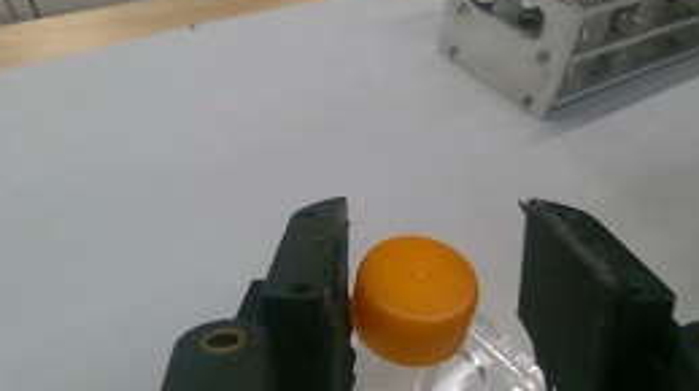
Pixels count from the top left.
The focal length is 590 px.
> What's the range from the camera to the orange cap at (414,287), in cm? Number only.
9.7
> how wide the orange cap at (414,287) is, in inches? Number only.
0.8
